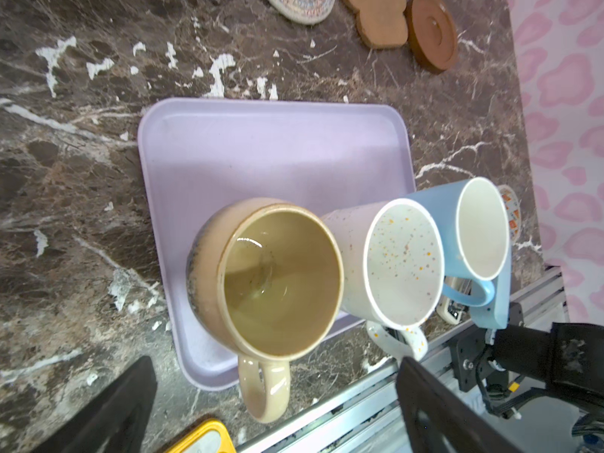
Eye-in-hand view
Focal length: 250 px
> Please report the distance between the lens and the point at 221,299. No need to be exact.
13 centimetres
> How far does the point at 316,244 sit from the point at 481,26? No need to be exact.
56 centimetres
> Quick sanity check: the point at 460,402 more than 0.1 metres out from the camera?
No
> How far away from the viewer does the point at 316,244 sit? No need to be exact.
17 centimetres
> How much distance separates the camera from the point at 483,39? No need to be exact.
50 centimetres
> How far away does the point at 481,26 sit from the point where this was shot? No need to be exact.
49 centimetres
